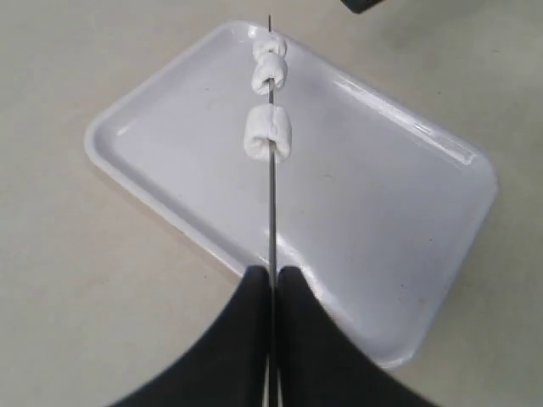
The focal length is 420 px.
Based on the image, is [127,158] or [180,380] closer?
[180,380]

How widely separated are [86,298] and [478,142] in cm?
30.3

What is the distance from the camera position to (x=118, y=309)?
9.48 inches

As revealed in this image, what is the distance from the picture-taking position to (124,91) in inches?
12.86

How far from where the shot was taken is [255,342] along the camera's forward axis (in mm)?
78

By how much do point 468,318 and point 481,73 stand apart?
229 mm

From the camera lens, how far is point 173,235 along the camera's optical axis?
0.880 ft

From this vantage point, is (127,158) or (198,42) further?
(198,42)

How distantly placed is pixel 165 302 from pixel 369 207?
0.490 ft

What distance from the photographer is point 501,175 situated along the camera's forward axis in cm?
32.1

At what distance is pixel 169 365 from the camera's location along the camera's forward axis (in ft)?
0.754

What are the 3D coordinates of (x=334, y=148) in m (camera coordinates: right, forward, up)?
(0.049, 0.317, 0.027)

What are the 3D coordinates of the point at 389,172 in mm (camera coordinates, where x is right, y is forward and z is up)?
(89, 311, 9)

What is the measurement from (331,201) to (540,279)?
0.146 meters

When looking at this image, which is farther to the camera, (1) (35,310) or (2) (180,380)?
(1) (35,310)

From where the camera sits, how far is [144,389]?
0.062 m

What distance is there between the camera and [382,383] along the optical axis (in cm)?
6.5
